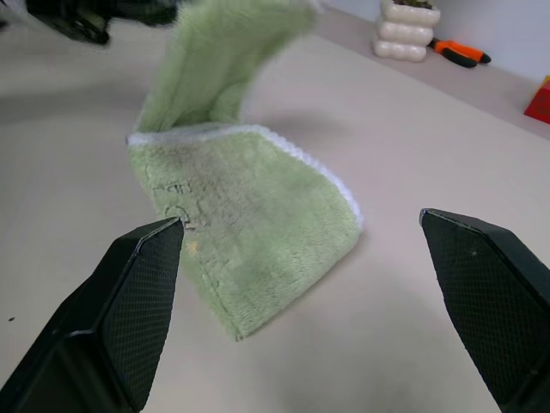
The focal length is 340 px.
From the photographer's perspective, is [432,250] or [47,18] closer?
[432,250]

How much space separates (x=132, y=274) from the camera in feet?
0.221

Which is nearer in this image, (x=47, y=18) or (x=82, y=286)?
(x=82, y=286)

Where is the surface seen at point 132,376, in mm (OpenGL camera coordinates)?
(-27, -33, -65)

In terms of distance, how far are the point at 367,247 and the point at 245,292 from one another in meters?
0.092

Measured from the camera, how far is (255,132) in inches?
11.20

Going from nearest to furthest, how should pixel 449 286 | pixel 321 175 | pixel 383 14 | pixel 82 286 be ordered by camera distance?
pixel 82 286 → pixel 449 286 → pixel 321 175 → pixel 383 14

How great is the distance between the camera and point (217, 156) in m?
0.260

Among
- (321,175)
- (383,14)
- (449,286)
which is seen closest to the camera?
(449,286)

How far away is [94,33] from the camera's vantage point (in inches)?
8.39

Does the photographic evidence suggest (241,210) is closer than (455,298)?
No

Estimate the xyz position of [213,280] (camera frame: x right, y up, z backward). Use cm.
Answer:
(-3.5, -4.5, -20.6)

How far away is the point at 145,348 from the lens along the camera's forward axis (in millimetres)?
71

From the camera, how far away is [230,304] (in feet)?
0.658

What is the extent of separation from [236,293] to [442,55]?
1.971ft

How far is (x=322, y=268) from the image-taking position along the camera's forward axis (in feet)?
0.714

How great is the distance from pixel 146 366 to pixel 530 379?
7.4 centimetres

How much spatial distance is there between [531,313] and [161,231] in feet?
0.261

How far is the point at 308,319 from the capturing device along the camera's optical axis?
198 millimetres

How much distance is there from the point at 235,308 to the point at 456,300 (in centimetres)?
13.9

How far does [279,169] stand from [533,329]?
8.39 inches

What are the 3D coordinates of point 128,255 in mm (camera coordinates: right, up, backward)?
(-30, -10, -70)

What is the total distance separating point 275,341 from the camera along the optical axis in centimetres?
18.8
